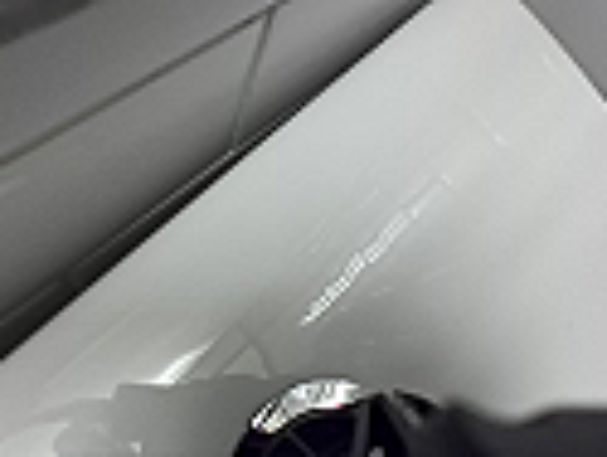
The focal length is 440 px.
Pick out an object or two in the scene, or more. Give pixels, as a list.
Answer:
- flush button (308,405)

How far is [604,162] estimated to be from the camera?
0.214m

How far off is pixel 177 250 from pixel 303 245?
51 millimetres

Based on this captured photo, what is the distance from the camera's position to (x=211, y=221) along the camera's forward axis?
168mm

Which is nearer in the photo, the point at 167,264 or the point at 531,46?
the point at 167,264

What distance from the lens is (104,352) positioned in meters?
0.150

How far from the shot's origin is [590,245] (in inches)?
8.20

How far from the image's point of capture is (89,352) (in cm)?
14.6

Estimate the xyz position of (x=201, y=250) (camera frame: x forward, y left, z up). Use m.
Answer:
(0.165, 0.039, -0.008)

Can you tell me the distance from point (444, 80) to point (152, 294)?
6.77 inches

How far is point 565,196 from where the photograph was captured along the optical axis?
0.216m

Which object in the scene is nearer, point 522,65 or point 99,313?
point 99,313

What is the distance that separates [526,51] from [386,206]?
0.379 ft

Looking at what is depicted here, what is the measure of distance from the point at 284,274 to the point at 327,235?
25mm

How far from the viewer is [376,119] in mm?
207

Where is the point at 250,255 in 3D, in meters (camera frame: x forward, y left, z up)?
(0.173, 0.021, -0.011)

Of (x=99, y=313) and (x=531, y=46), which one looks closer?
(x=99, y=313)

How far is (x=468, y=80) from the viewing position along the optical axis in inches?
8.89
